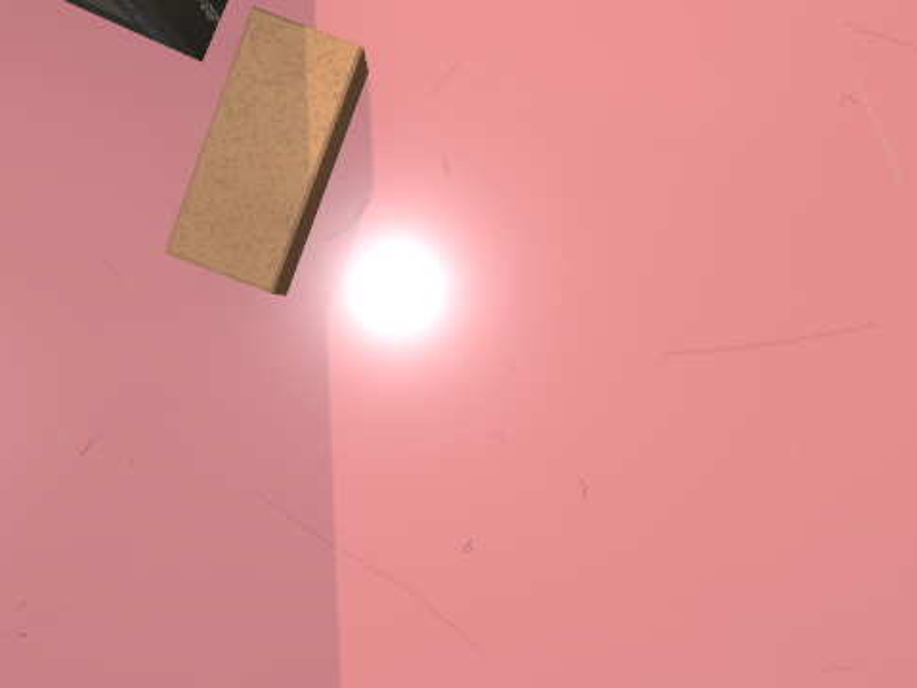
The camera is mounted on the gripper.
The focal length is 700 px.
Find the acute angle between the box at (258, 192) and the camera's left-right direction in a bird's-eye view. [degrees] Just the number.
69
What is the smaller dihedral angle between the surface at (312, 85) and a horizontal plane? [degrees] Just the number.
0
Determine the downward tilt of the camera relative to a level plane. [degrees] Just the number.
86
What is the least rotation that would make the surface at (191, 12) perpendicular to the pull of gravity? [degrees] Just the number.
90
